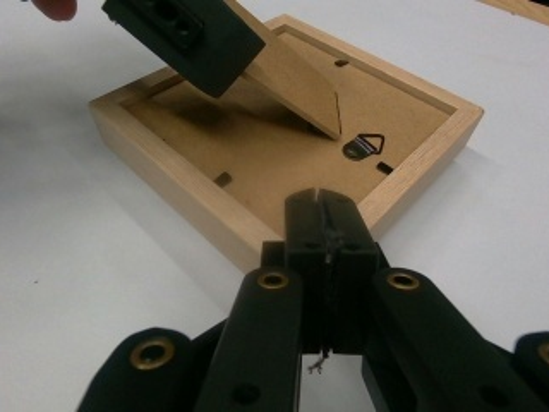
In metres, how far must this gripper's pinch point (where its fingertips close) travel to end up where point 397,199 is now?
0.028

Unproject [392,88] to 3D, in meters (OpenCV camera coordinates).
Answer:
(0.055, -0.055, 0.173)

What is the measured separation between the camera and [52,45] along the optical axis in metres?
0.238

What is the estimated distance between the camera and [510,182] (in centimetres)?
17.4

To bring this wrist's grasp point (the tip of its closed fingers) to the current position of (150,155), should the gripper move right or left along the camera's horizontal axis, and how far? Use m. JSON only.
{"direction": "left", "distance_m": 0.056}

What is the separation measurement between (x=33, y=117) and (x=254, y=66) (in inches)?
5.47

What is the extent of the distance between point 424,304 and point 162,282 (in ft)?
0.333

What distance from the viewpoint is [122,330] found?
12.6 centimetres

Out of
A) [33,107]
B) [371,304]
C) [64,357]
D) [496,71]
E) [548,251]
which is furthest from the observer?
[496,71]

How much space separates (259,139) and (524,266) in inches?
4.56

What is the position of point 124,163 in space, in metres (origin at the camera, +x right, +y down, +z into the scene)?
(-0.070, -0.020, 0.175)

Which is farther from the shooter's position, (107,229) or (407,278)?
(107,229)

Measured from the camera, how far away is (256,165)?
131 mm

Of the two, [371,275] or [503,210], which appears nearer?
[371,275]

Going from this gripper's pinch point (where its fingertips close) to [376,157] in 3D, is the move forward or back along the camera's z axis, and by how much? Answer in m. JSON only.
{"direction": "forward", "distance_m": 0.031}

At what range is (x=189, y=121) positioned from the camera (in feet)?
0.501

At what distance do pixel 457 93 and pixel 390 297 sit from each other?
0.196 metres

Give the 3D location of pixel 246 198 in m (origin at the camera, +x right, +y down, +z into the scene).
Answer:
(-0.009, -0.002, 0.119)

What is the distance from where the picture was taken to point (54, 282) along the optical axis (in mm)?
137

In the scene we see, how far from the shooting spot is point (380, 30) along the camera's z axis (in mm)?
266

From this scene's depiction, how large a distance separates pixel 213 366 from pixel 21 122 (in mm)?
196

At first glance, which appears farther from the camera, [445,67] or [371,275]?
[445,67]

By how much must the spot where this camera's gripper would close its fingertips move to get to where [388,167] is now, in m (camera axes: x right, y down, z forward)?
(0.031, -0.020, 0.022)

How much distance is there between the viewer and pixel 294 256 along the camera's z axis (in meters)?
0.074

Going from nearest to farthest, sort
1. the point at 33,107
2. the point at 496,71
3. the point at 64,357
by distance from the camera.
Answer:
1. the point at 64,357
2. the point at 33,107
3. the point at 496,71

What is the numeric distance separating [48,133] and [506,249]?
0.218 m

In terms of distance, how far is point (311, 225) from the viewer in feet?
0.267
